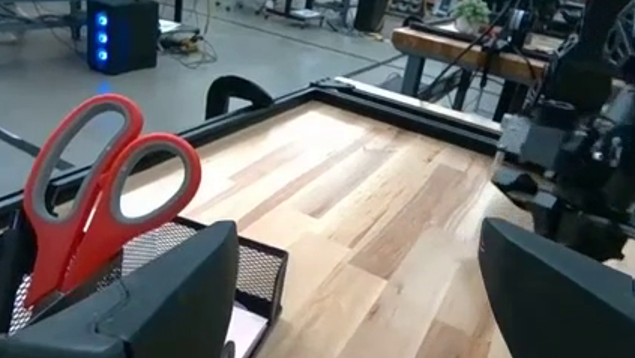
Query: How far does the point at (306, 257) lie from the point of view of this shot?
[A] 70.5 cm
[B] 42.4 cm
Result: B
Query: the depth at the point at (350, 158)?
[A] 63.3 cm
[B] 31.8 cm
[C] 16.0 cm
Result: A
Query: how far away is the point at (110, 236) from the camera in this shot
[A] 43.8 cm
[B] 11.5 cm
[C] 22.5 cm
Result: C
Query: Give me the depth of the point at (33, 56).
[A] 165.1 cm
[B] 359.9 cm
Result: B
